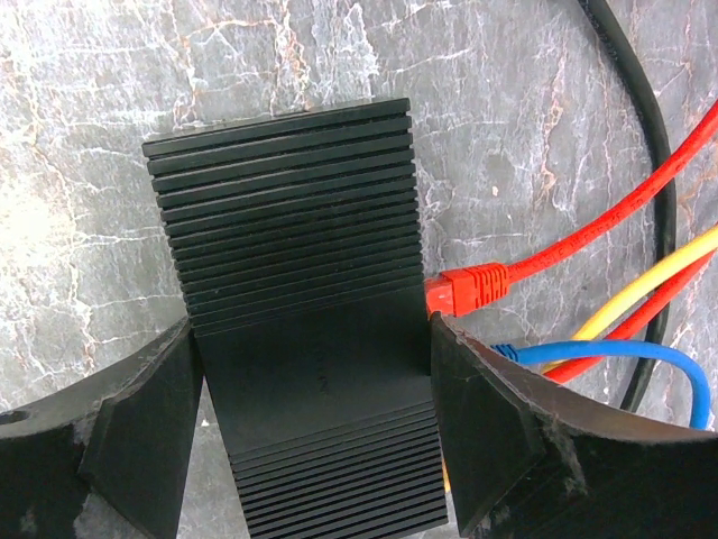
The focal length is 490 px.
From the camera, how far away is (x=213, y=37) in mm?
130

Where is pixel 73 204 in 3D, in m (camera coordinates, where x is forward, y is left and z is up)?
(0.129, 0.079, 0.018)

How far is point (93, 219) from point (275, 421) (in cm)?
7.7

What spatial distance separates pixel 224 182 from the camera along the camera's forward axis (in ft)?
0.394

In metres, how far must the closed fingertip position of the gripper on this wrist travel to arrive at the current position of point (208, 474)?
0.070

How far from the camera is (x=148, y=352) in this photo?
4.22 inches

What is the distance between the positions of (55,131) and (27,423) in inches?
3.44

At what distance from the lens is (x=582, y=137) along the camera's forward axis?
0.598 ft

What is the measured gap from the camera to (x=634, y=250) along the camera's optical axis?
0.207 m

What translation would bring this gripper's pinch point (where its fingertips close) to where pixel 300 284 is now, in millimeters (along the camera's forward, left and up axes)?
(-19, 3, 13)

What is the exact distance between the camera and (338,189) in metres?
0.129

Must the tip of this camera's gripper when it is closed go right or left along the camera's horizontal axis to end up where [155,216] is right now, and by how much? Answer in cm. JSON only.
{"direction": "left", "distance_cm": 4.6}

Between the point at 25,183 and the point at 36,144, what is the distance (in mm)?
11

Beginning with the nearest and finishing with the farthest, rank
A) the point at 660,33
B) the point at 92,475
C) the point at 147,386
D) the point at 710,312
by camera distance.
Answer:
the point at 92,475, the point at 147,386, the point at 660,33, the point at 710,312

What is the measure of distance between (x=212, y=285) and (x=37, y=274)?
0.174ft

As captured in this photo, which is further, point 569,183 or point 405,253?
point 569,183

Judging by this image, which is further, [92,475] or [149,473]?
[149,473]

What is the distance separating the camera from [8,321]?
0.130 meters

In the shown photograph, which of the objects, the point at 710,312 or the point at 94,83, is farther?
the point at 710,312

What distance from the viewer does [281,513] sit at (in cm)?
14.3

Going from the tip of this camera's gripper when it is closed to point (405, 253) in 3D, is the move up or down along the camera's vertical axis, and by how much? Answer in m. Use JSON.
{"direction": "up", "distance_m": 0.022}

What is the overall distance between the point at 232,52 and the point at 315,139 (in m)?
0.037

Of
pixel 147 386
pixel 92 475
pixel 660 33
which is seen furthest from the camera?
pixel 660 33

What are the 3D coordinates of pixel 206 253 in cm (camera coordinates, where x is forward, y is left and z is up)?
(12.2, 3.9, 0.4)

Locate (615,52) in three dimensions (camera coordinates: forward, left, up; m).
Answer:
(0.174, -0.089, 0.075)

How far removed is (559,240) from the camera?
0.189 meters

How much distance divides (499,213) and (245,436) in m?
0.115
